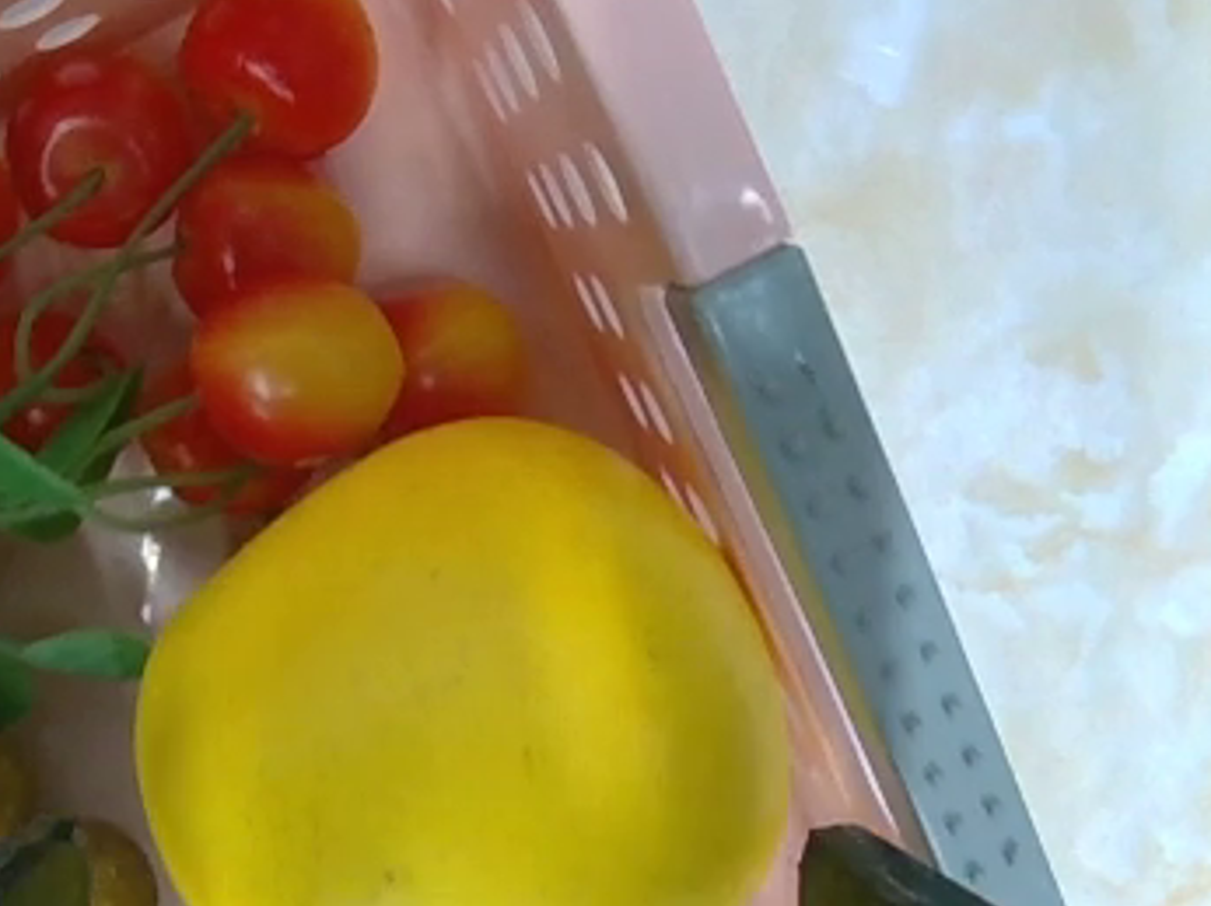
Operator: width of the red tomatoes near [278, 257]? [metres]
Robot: Roughly 0.015 meters
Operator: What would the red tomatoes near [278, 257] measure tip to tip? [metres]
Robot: Roughly 0.023 meters
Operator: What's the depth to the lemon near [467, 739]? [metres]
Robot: Roughly 0.145 meters
